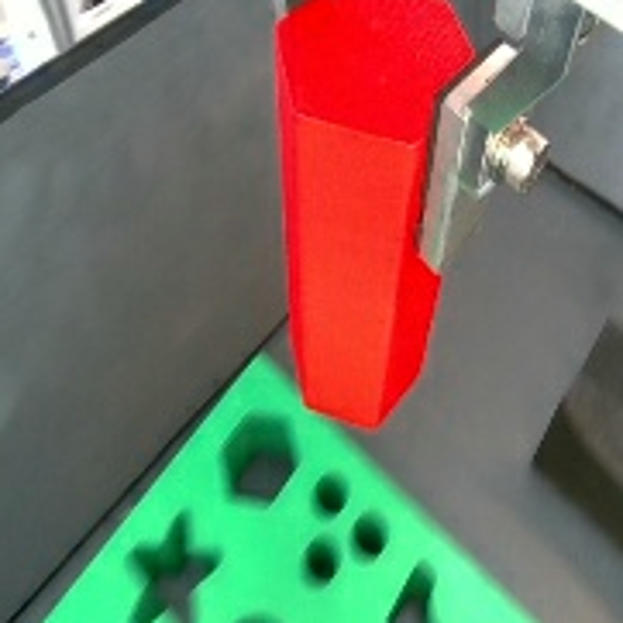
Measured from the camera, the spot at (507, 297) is 473 mm away.
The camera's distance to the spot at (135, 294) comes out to 407 mm.
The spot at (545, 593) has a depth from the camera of 364 mm.
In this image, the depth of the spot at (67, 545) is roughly 390 mm.
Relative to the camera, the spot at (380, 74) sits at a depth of 119 mm.
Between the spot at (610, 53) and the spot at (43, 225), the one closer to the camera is the spot at (43, 225).
